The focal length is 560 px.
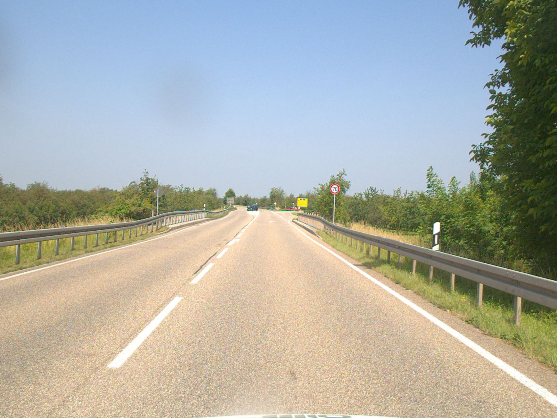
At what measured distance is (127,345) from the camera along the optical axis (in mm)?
6161

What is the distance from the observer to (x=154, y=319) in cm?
763

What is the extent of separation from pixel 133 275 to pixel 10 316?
481cm

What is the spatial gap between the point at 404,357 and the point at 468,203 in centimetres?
1595

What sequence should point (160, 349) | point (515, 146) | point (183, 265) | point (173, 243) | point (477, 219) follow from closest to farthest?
point (160, 349) < point (515, 146) < point (183, 265) < point (477, 219) < point (173, 243)

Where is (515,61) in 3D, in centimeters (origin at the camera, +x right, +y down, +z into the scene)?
(473, -279, 1121)

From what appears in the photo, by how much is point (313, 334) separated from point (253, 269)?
24.3 feet

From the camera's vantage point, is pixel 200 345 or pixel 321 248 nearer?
pixel 200 345

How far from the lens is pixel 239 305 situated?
28.8 feet

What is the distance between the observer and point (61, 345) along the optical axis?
6.11 m

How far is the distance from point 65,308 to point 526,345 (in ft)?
20.6

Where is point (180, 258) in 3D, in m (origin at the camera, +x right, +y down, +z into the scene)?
(-2.93, 1.41, 16.73)

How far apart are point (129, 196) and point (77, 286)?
2257 inches

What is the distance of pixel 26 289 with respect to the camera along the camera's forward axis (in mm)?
9967

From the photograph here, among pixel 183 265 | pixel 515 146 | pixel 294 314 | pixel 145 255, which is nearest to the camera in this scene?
pixel 294 314

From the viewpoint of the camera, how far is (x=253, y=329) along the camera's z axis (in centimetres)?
711

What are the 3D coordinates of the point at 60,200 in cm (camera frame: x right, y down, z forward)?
(-3011, -112, 7768)

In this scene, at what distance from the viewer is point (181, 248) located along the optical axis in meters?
20.6

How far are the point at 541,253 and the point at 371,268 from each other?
466 cm

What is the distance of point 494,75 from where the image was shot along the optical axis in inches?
544

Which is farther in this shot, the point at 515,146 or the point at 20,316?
the point at 515,146

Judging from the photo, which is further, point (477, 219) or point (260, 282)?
point (477, 219)

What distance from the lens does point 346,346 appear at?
636 cm
